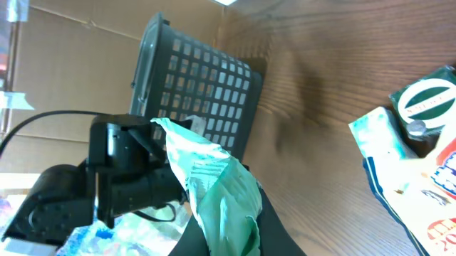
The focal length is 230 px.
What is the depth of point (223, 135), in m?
0.550
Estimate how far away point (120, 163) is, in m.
0.276
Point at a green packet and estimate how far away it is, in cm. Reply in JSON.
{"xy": [423, 102], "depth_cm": 25.9}
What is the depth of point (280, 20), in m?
0.557
